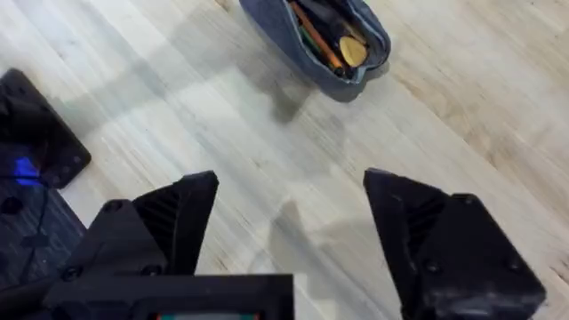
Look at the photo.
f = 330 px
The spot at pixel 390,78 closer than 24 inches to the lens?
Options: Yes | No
Yes
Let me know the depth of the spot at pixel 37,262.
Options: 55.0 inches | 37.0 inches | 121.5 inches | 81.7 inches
55.0 inches
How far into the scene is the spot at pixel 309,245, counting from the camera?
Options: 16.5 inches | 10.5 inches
16.5 inches
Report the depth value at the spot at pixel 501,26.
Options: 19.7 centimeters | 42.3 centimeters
42.3 centimeters
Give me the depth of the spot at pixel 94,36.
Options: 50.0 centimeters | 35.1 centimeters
50.0 centimeters
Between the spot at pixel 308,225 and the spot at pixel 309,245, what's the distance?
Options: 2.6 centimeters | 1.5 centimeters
2.6 centimeters
